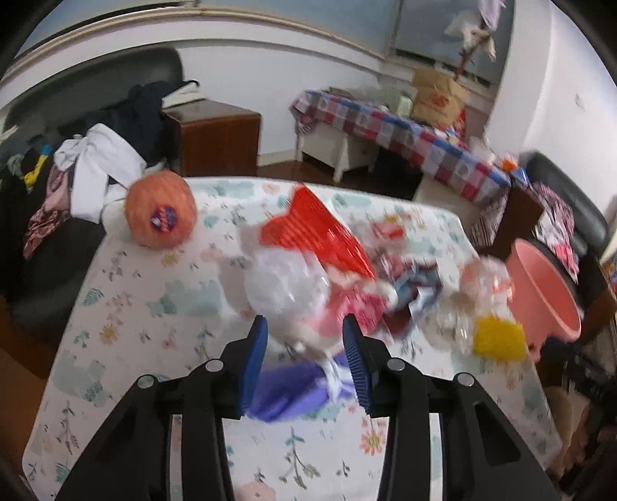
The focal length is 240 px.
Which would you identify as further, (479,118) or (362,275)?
(479,118)

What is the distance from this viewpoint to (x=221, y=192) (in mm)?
287

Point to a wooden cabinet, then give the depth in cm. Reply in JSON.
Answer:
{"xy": [216, 135], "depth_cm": 39.8}

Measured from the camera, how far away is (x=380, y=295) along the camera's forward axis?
17.7 centimetres

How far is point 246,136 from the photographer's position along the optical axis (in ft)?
1.46

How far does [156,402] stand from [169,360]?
4.40 inches

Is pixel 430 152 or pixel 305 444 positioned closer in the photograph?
pixel 305 444

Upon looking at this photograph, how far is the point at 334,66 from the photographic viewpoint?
4.058ft

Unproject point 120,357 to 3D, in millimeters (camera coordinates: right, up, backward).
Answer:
(-147, -76, -134)

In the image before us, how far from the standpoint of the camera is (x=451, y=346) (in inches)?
7.73

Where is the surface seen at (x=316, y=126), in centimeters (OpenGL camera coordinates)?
(5.9, 88.1, -137.3)

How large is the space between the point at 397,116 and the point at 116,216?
1.29 meters

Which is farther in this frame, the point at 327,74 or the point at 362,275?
the point at 327,74

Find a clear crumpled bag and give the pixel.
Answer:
[285,289]

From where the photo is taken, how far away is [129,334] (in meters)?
0.15

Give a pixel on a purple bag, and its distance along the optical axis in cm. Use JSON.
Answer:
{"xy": [285, 393], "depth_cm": 12.7}

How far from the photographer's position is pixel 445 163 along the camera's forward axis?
0.90 meters

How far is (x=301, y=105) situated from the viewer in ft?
4.21

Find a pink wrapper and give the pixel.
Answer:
(358,312)

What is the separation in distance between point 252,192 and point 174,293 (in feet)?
0.56

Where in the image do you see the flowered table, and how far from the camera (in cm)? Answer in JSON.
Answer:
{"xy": [127, 308], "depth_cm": 16.4}

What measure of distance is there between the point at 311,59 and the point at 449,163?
1056mm

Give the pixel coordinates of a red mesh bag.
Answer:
[312, 231]
